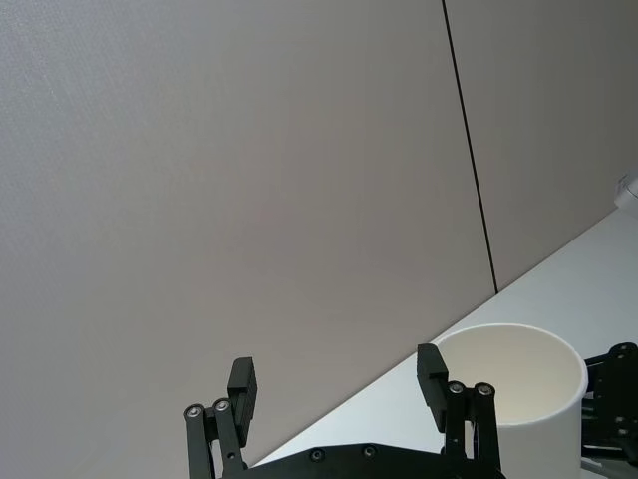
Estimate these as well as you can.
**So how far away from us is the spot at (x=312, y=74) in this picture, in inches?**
around 13.5 in

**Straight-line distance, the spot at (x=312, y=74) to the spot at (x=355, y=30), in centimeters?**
around 6.2 cm

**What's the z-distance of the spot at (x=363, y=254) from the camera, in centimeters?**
around 39.2 cm

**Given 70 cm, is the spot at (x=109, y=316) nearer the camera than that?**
yes

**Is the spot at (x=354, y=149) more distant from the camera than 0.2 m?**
yes

